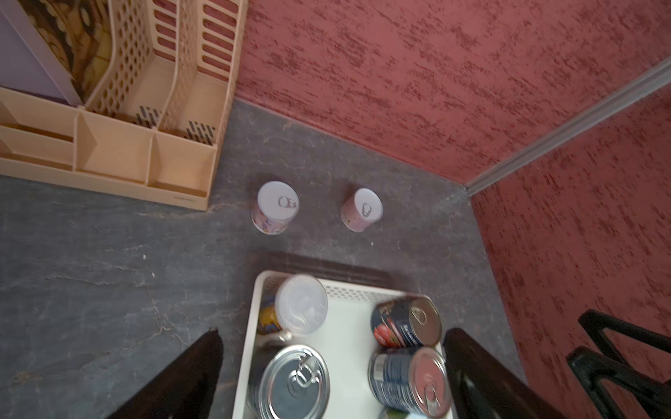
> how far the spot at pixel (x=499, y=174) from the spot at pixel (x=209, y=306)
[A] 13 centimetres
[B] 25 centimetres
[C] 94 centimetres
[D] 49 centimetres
[C] 94 centimetres
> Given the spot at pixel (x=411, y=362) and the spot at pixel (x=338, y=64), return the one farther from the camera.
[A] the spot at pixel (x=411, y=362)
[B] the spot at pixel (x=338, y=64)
[B] the spot at pixel (x=338, y=64)
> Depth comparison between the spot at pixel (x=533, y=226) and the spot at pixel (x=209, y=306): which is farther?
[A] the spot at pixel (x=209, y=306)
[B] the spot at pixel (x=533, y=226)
[B] the spot at pixel (x=533, y=226)
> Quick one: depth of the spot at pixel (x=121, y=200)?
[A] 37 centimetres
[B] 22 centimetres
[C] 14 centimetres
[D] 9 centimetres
[A] 37 centimetres
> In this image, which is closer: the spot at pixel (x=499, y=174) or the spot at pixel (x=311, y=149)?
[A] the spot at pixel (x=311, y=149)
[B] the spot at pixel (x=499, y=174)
[A] the spot at pixel (x=311, y=149)
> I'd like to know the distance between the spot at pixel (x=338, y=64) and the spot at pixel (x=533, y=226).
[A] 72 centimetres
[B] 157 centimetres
[A] 72 centimetres
